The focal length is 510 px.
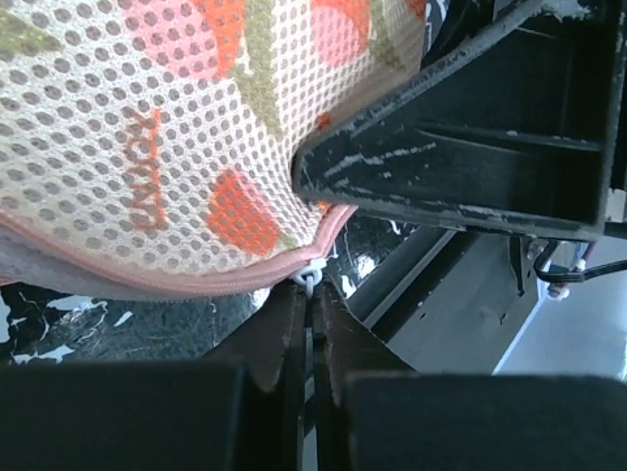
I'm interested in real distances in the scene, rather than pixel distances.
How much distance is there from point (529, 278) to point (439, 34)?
25.0cm

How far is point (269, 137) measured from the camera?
0.389ft

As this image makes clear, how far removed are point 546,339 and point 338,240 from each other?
13.08 inches

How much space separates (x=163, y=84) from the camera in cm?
9.5

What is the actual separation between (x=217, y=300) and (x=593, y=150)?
0.127 metres

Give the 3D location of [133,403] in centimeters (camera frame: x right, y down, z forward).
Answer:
(-1.3, 1.3, 3.8)

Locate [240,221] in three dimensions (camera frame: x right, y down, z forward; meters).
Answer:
(-0.017, -0.003, 0.117)

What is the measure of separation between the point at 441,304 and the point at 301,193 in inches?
7.78

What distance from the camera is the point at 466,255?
312mm

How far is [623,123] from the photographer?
0.137m

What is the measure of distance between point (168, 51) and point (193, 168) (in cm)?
2.4

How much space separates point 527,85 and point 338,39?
0.178ft

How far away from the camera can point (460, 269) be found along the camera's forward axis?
31.1 cm

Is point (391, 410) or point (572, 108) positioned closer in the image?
point (391, 410)

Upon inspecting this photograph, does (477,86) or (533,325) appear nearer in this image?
(477,86)

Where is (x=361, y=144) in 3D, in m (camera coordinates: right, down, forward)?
(0.012, -0.023, 0.129)

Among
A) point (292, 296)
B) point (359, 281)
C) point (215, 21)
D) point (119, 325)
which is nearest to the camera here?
point (215, 21)

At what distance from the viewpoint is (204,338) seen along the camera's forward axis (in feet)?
0.593

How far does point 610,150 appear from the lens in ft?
0.422

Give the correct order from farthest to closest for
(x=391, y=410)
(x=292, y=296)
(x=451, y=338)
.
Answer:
(x=451, y=338) > (x=292, y=296) > (x=391, y=410)

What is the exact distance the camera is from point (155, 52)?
92 mm

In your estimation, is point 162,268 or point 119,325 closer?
point 162,268

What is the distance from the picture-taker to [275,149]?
0.121m
